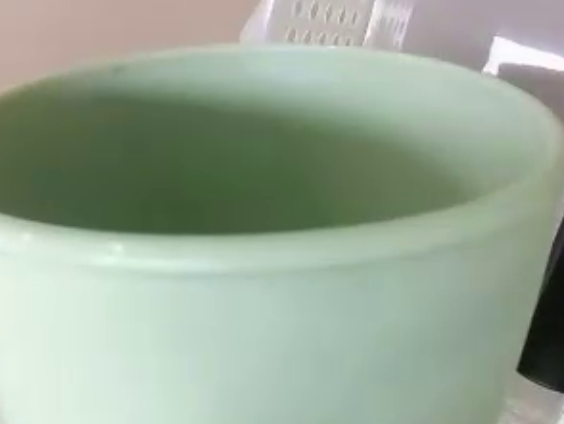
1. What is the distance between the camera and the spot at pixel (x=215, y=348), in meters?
0.061
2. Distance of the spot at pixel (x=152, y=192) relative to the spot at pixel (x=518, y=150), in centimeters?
6.7
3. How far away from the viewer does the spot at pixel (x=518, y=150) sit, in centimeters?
9.7
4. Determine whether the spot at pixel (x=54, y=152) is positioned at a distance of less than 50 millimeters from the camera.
No.
